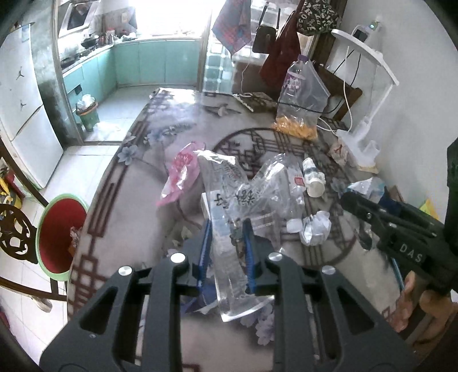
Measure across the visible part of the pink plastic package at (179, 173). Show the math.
Actual size ~ 5.7 cm
Edges: (168, 170), (195, 179)
Apparent size = sqrt((195 - 168)**2 + (179 - 170)**2) = 28 px
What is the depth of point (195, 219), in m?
0.310
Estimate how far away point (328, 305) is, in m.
0.046
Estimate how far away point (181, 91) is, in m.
0.612
